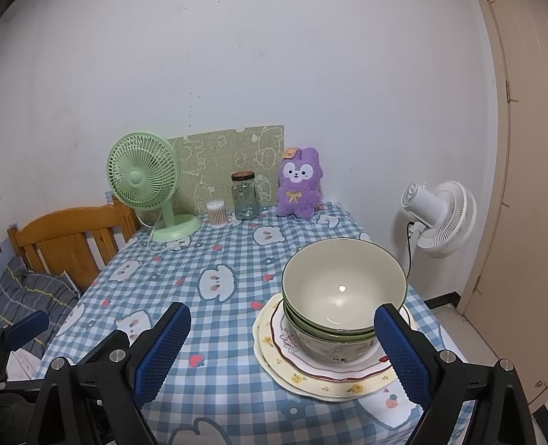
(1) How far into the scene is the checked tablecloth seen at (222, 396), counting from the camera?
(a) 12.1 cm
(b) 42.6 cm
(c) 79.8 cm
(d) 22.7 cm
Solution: d
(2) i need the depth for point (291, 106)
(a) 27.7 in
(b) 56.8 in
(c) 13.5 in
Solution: a
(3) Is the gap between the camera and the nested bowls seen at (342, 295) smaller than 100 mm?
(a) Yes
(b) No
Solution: b
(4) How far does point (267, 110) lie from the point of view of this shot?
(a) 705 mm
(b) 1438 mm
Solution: a
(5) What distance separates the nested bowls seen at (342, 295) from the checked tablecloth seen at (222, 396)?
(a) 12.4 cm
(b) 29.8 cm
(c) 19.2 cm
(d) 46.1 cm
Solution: c
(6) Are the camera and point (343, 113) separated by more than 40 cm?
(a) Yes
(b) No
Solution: a
